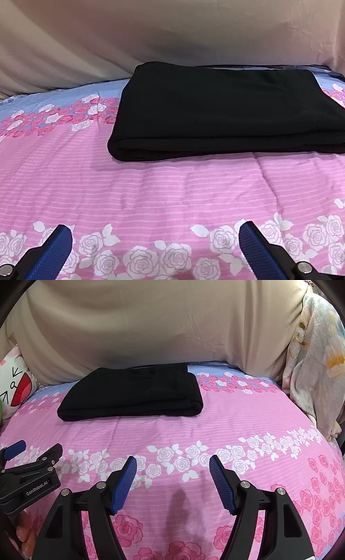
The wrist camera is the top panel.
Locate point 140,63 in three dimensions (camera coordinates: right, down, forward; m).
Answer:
(-0.067, -0.169, 0.436)

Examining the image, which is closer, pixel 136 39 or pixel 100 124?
pixel 100 124

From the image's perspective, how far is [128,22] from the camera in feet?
1.124

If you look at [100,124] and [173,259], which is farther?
[100,124]

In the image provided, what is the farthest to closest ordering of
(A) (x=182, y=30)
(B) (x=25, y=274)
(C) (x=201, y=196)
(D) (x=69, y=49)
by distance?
(D) (x=69, y=49) → (A) (x=182, y=30) → (C) (x=201, y=196) → (B) (x=25, y=274)

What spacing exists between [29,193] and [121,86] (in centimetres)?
30.6

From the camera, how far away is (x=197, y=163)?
0.225 meters

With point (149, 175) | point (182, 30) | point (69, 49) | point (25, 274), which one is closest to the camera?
point (25, 274)

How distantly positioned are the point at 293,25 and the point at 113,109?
39.8cm

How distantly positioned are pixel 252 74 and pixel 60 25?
15.01 inches

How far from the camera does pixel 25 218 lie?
0.165 metres

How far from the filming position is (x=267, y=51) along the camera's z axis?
40.1cm

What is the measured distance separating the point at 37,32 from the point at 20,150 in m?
0.277

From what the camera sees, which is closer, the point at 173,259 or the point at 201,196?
the point at 173,259

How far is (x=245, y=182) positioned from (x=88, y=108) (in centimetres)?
30.1

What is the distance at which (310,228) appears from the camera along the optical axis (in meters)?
0.142

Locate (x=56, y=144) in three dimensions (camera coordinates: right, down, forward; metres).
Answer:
(-0.170, 0.004, 0.278)

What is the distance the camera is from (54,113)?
14.75 inches

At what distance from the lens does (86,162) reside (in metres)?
0.237

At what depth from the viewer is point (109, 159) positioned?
240mm

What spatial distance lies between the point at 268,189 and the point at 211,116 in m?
0.095

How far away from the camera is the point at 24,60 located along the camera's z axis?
0.401 meters

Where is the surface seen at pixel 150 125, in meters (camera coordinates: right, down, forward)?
(-0.022, -0.015, 0.215)
